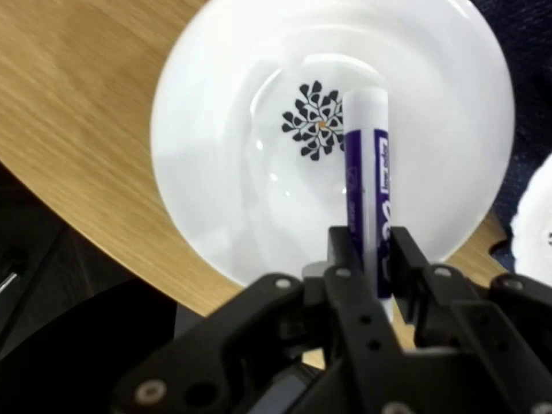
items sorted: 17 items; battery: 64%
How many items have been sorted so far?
17 items
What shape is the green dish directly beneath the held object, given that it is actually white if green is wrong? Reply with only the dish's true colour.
White
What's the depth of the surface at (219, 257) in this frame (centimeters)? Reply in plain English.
The surface at (219, 257) has a depth from the camera of 17.2 centimeters.
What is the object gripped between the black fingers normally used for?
It is used for writing or drawing on a surface.
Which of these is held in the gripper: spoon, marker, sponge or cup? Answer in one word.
Marker
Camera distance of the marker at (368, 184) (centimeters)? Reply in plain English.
From where the picture was taken, the marker at (368, 184) is about 15.2 centimeters away.
